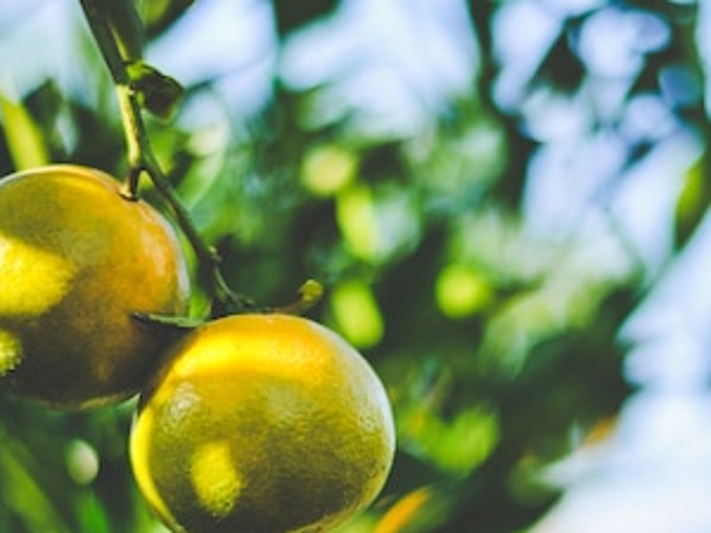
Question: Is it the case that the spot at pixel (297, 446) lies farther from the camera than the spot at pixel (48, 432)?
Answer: no

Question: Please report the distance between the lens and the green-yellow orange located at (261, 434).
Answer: 51.6 cm

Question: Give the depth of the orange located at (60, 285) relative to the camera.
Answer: 52.2 cm

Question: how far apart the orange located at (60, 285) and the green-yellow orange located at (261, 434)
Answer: 6.0 cm

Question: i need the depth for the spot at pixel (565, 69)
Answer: 77.5 cm

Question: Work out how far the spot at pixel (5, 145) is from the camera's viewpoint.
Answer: 65.8 cm

